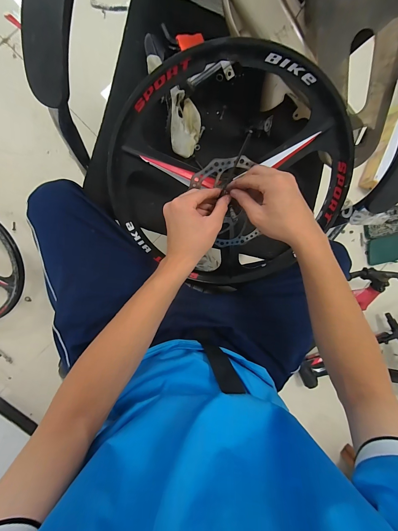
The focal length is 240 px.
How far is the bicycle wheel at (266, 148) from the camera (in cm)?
41.9
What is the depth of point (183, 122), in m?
0.401
